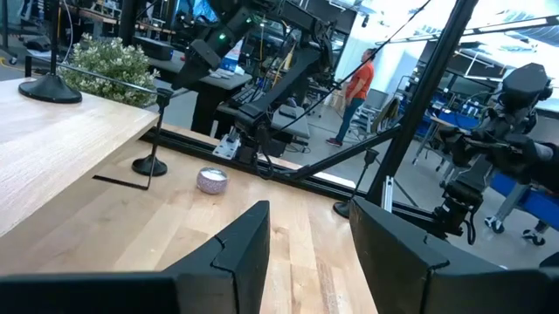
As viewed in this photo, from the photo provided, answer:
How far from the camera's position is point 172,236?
425 millimetres

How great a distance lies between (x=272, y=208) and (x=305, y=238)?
100 mm

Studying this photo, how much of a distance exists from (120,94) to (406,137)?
64.8cm

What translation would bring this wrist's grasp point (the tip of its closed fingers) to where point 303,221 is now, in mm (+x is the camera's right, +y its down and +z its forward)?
(35, 111, 481)

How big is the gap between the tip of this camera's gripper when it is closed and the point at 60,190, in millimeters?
215

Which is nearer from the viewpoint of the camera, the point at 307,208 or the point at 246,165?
the point at 307,208

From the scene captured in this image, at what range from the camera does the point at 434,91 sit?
65.8cm

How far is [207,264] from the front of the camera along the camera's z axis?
6.0cm

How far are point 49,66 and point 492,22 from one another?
16.421 ft

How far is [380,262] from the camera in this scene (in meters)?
0.08

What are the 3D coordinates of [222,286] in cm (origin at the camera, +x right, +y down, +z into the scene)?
(-1.1, 2.3, 5.1)

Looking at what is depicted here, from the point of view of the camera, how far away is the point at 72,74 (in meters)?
0.54

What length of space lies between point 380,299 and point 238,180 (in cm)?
60.1

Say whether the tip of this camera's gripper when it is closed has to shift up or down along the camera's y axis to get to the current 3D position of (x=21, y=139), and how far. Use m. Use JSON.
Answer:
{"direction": "up", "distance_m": 0.039}

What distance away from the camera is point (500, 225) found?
3.52 metres

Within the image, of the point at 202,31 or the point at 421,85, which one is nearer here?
the point at 202,31

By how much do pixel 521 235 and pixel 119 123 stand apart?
472.5 cm

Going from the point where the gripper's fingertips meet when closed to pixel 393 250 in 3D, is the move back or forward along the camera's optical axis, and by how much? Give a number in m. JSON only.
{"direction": "back", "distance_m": 0.037}

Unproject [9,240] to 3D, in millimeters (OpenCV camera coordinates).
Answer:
(-168, 50, 173)

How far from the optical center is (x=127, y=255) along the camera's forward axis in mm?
367

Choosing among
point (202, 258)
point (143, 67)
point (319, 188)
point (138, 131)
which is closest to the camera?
point (202, 258)

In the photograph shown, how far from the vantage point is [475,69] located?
470.7cm

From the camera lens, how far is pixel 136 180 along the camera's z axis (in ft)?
1.75

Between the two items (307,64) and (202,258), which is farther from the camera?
(307,64)

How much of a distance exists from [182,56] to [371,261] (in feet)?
4.41

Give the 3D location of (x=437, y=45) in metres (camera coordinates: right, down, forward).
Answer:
(0.353, -0.260, 0.636)

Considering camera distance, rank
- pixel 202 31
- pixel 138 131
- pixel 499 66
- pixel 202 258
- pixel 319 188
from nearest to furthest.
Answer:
pixel 202 258, pixel 138 131, pixel 202 31, pixel 319 188, pixel 499 66
